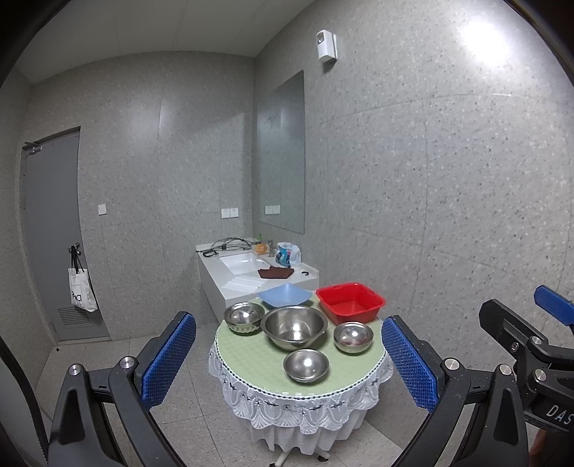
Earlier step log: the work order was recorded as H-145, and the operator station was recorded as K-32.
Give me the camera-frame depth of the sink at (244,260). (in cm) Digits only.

152.1

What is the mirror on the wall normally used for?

Viewing one's reflection.

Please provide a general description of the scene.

The scene shows a room with grey walls, a grey door and a counter beneath a mirror. In the middle stands a round table with a green top and a white lace-edged cloth, holding several bowls, a red tub and a blue item. Black and blue gripper parts are visible at the edges of the view.

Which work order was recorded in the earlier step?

The work order recorded in the earlier step was H-145.

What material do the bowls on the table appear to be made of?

The bowls appear to be made of shiny metal, such as stainless steel.

